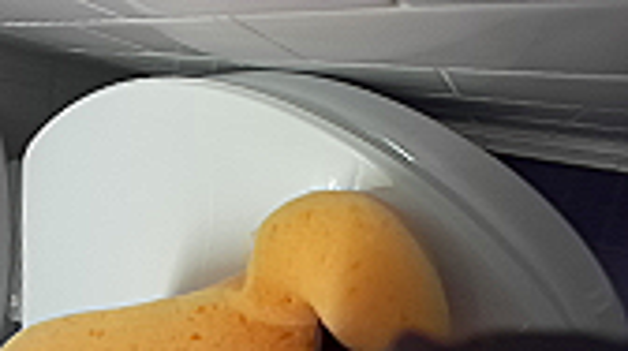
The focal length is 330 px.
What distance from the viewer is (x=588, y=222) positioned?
17.50 inches

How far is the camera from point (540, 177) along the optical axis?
1.546ft

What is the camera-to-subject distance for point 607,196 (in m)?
0.433

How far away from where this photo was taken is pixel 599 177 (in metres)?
0.438

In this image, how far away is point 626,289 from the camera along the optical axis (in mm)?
427

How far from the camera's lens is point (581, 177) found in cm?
44.7

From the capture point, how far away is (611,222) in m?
0.432

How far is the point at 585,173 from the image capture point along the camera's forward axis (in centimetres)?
44.6
